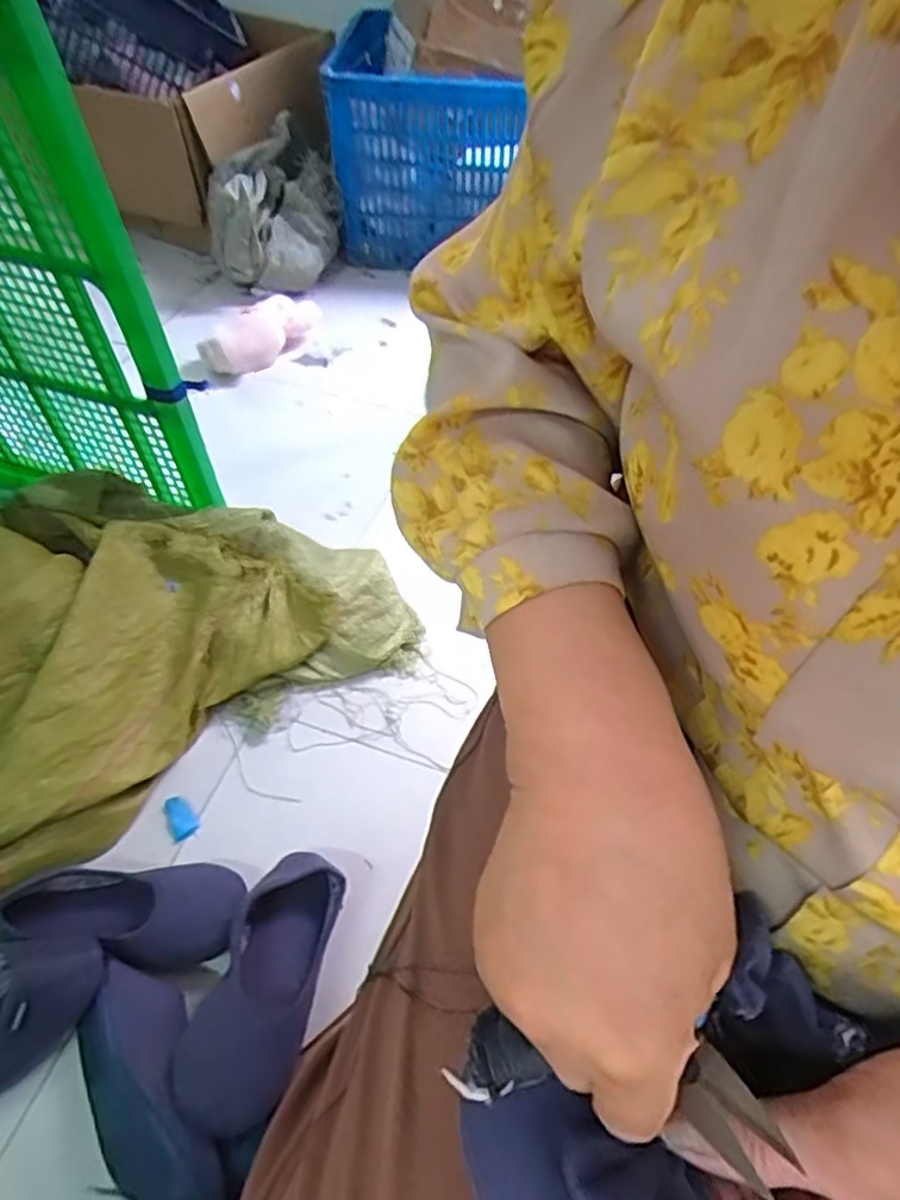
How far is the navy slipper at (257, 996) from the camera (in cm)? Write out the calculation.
Opposite edges: (326, 860), (202, 1130)
Physical span parallel to the image plane: about 27.3 cm
Span in pixels = sqrt((326 - 202)^2 + (1130 - 860)^2) = 297 px
Focal length: about 720 px
Distance from the camera = focal length * physical span / span in pixels = 720 * 27.3 / 297 = 66.2 cm
